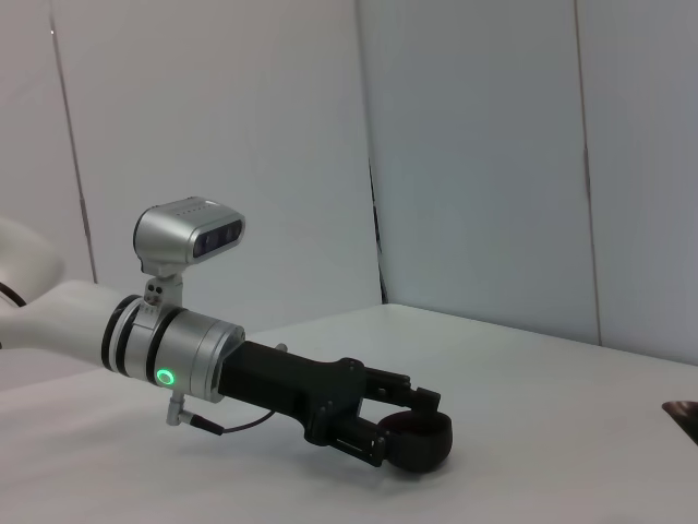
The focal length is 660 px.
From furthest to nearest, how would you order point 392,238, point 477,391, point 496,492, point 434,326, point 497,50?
point 392,238, point 434,326, point 497,50, point 477,391, point 496,492

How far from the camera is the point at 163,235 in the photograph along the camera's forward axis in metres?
0.42

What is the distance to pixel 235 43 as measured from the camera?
84.5cm

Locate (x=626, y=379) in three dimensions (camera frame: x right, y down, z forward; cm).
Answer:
(23.8, 10.2, 58.8)

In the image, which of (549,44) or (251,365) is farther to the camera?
(549,44)

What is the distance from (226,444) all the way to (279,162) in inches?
18.30

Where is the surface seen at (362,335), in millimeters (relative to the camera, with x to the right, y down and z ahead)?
(8, 92, 842)

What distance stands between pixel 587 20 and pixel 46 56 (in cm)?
57.0

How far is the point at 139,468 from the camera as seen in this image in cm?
50.3

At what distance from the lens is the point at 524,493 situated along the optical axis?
40.7 cm

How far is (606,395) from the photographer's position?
1.818 ft

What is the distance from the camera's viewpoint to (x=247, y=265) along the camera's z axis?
0.89 m

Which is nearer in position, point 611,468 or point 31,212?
point 611,468

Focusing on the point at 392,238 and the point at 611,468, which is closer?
the point at 611,468

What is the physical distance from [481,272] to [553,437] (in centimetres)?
36.4

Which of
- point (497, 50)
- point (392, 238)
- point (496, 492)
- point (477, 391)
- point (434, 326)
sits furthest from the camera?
point (392, 238)

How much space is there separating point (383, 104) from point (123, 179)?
362mm

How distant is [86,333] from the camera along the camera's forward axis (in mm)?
438

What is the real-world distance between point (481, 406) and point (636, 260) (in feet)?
0.73

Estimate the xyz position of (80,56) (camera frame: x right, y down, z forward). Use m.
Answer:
(-0.312, -0.234, 0.754)

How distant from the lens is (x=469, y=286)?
85.4 cm

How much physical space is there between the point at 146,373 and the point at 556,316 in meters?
0.47

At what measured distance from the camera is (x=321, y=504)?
418mm
